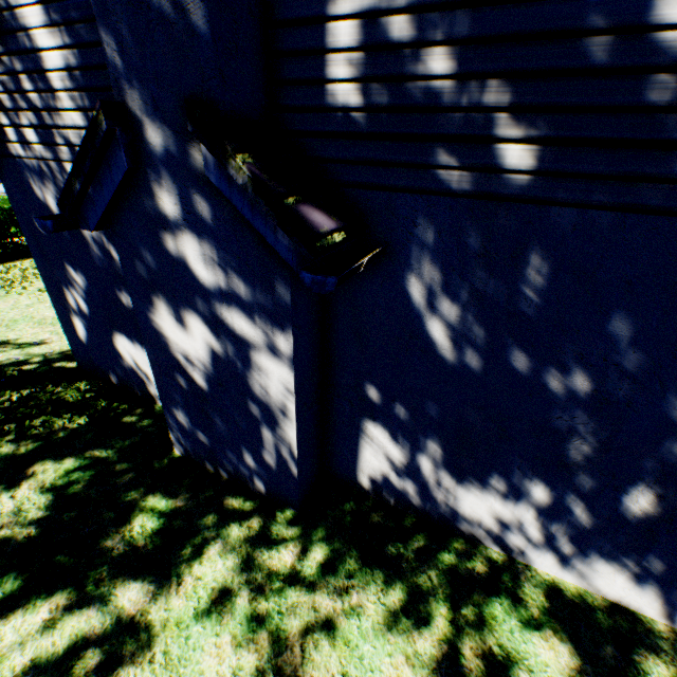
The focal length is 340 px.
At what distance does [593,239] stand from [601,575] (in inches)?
128

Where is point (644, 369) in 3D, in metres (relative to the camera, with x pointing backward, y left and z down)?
(-2.35, -2.12, 0.22)

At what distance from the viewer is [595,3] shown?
1.73m

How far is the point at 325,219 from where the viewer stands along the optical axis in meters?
2.36

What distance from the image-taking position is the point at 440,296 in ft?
9.00

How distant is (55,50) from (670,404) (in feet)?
20.2

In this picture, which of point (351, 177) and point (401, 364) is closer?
point (351, 177)

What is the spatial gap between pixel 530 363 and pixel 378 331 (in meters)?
1.27

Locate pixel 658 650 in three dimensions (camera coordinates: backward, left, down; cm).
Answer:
(-301, -285, 277)

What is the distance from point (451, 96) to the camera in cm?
215

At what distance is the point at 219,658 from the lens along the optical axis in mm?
2859

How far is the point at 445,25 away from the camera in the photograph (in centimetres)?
201

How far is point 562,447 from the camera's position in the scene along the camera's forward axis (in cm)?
286

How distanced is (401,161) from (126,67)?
2048 mm

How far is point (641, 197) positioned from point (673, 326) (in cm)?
86

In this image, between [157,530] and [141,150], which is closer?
[141,150]

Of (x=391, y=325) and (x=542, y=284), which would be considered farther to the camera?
(x=391, y=325)

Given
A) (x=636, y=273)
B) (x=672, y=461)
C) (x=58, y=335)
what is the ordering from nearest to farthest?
1. (x=636, y=273)
2. (x=672, y=461)
3. (x=58, y=335)

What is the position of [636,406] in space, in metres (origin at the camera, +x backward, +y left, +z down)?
(-2.47, -2.18, 0.50)

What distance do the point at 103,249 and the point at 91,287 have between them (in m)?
0.84

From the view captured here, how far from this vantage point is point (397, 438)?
3623 millimetres

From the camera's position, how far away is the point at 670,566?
2.91 meters

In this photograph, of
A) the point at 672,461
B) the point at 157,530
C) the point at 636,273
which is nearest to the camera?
the point at 636,273
